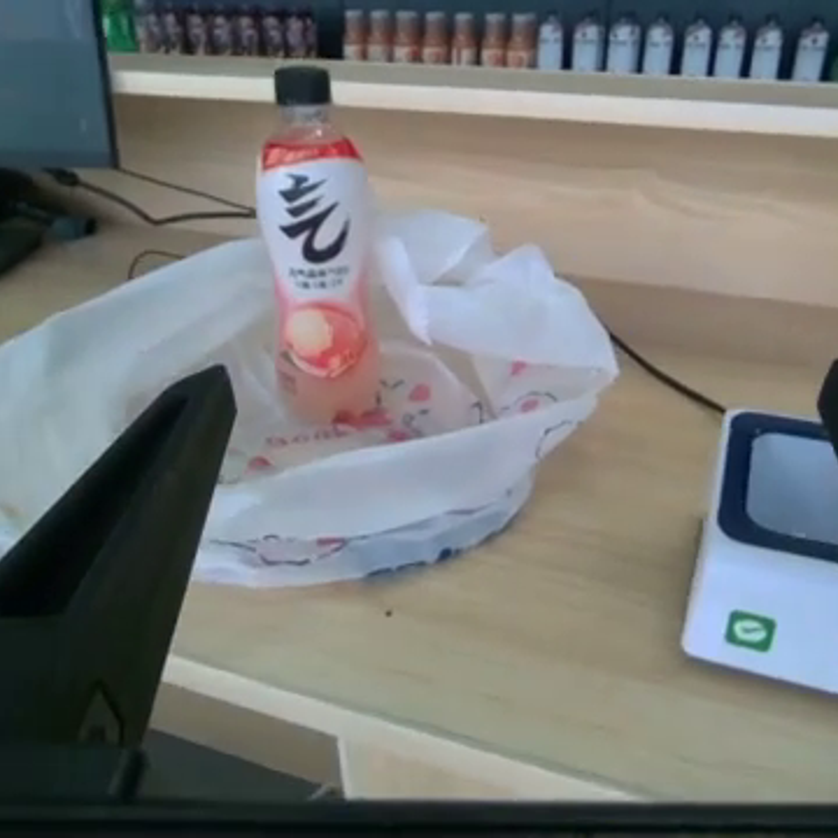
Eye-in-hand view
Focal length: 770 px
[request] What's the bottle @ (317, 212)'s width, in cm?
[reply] 5.8 cm
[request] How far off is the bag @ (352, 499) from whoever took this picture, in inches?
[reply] 14.2 in
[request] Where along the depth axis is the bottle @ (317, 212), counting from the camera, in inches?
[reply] 16.6 in
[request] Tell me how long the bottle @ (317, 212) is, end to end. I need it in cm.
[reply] 20.4 cm
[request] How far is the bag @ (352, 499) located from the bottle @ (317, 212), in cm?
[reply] 16.6 cm
